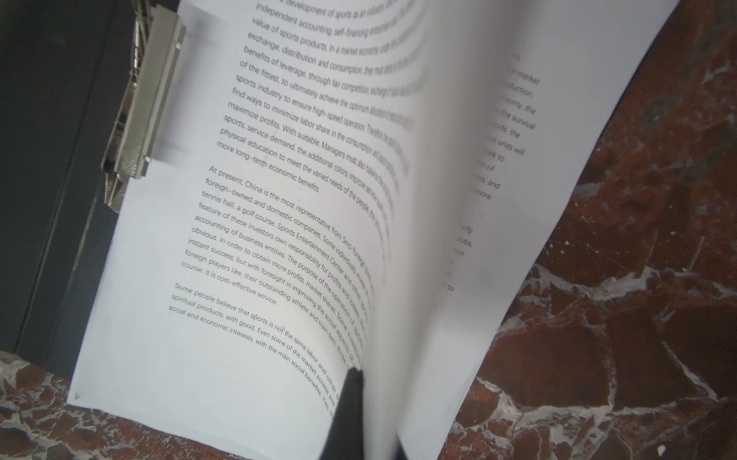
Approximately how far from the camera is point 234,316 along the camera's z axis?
0.151m

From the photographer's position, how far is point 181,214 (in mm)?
142

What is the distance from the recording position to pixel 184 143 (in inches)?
5.37

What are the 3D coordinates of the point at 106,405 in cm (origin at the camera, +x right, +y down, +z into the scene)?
(-15.5, 10.0, 15.9)

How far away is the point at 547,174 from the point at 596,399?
5.52 inches

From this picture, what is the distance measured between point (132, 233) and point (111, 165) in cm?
3.5

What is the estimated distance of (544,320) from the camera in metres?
0.157

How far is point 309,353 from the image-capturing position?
0.511 feet

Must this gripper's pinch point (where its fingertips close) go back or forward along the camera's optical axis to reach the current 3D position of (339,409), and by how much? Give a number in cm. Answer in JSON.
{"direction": "back", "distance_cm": 2.1}

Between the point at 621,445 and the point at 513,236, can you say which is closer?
the point at 513,236

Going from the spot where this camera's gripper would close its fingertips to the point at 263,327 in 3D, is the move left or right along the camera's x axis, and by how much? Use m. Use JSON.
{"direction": "left", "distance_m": 0.055}

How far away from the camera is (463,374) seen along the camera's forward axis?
0.159 m

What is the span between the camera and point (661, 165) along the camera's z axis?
0.146 m

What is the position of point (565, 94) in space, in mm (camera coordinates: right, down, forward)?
(110, -69, 138)

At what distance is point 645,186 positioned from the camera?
0.147 metres

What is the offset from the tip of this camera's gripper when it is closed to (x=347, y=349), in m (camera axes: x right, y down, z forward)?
(-0.006, 0.015, 0.061)

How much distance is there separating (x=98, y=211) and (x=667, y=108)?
315mm

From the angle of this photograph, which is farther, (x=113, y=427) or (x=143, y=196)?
(x=113, y=427)

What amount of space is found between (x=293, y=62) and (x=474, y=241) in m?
0.132

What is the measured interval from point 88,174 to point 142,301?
0.231 ft

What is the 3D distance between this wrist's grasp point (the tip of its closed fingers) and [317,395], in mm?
83

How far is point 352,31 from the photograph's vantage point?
0.130m

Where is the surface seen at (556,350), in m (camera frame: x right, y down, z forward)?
(0.122, 0.069, 0.160)

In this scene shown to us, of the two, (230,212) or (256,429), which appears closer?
(230,212)

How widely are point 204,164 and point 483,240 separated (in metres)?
0.158
